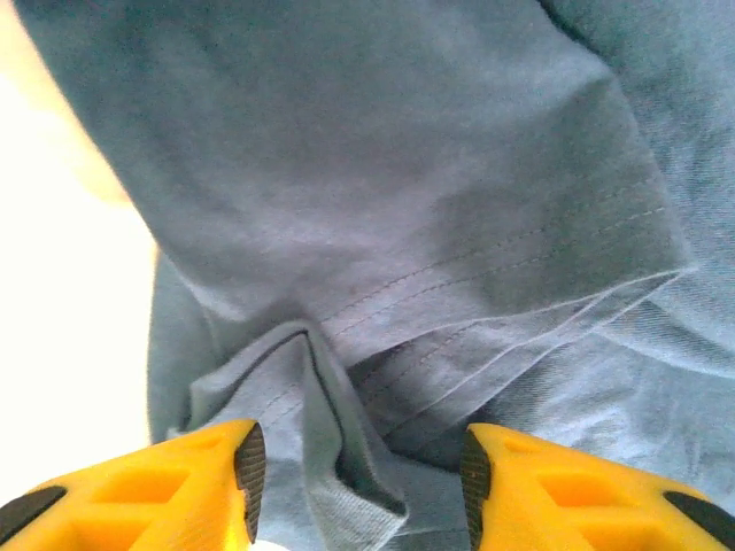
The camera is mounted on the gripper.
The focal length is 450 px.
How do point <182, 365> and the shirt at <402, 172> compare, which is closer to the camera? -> The shirt at <402, 172>.
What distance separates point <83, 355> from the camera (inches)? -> The depth is 6 inches.
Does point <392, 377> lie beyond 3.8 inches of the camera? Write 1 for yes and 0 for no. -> 1
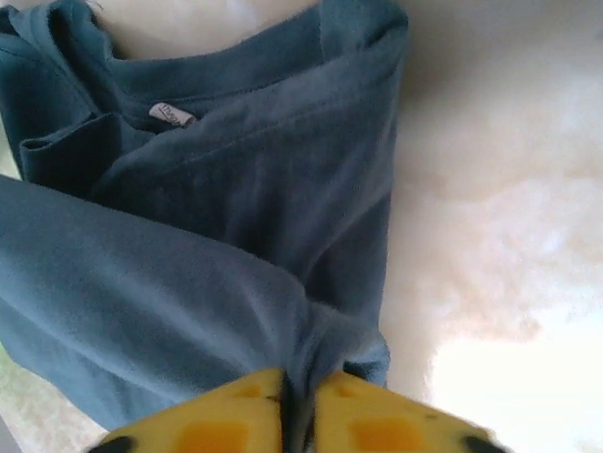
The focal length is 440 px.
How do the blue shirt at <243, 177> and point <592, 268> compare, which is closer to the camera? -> Point <592, 268>.
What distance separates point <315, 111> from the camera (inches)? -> The depth is 5 inches.
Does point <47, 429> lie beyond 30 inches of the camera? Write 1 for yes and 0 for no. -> 0
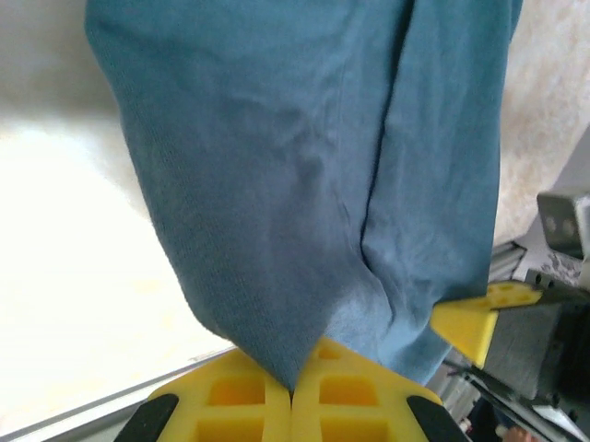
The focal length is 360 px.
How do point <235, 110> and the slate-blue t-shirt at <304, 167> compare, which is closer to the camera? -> Point <235, 110>.
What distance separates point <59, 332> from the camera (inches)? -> The depth is 6 inches.
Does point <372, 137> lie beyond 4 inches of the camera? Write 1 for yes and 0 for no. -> 1
